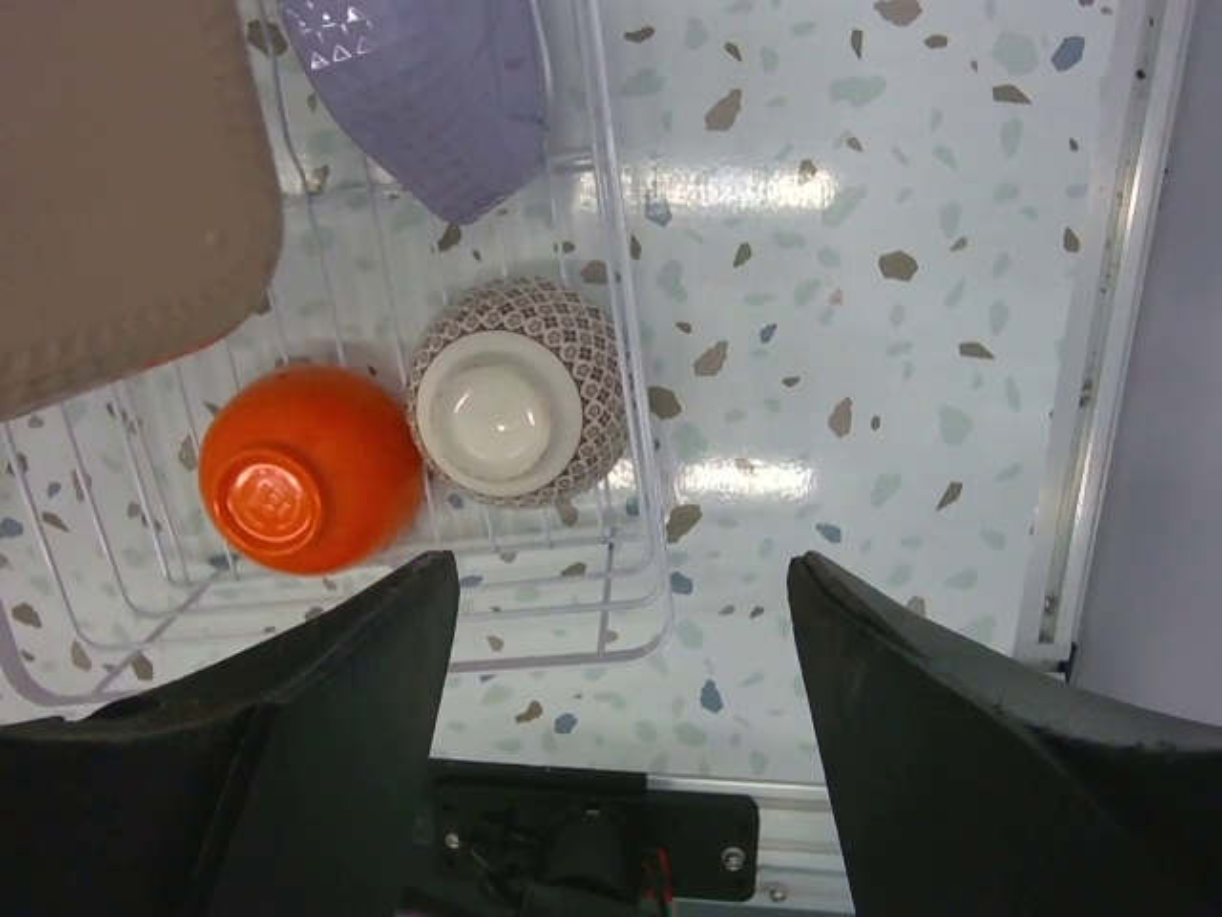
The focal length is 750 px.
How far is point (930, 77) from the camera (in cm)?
35.0
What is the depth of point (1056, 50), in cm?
34.4
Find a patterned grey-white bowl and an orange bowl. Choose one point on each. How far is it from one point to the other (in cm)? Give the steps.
Patterned grey-white bowl: at (527, 306), depth ~ 33.5 cm
Orange bowl: at (312, 472), depth ~ 33.7 cm
Gap across the image ~ 12.3 cm
Depth gap = 33.7 - 33.5 = 0.2 cm
Distance = sqrt(gap across the image**2 + depth gap**2) = sqrt(12.3**2 + 0.2**2) = 12.3 cm
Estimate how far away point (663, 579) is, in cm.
42.1
